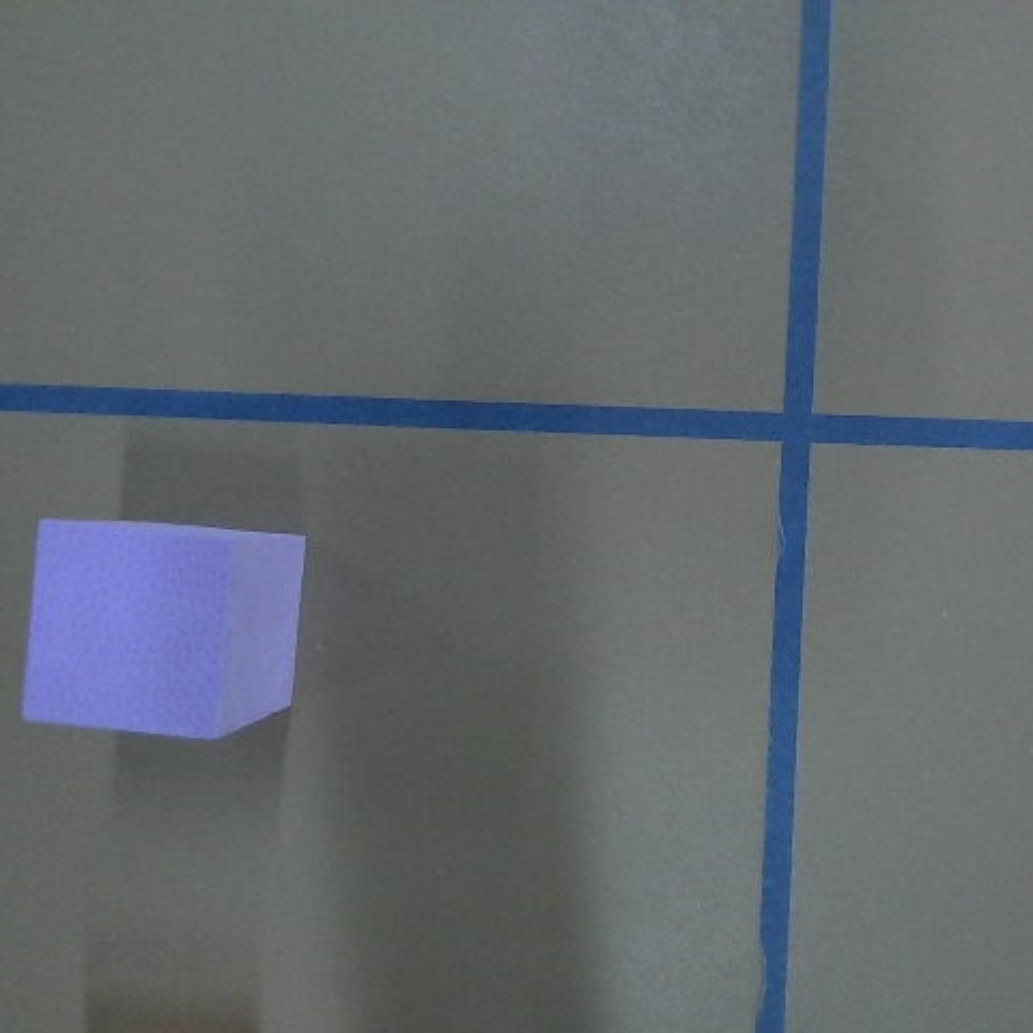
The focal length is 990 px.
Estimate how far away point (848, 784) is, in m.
0.347
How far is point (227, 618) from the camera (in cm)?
29.6
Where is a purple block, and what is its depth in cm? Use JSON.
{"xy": [164, 623], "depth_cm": 29.5}
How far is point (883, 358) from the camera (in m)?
0.346
